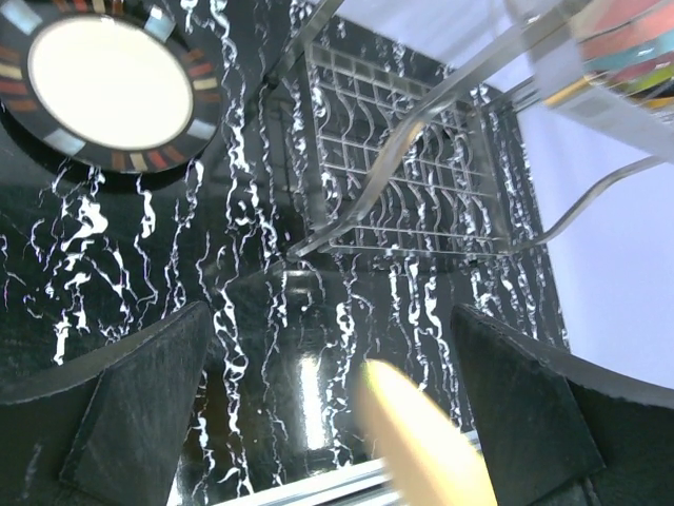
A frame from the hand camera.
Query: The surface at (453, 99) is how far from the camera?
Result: Its depth is about 32.0 centimeters.
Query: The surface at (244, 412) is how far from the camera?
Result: Its depth is about 44.7 centimeters.
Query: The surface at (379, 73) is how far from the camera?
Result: Its depth is about 72.1 centimeters.
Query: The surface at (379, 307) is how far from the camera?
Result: Its depth is about 59.1 centimeters.
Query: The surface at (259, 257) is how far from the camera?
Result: Its depth is about 50.5 centimeters.
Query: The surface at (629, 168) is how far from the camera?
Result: Its depth is about 53.4 centimeters.
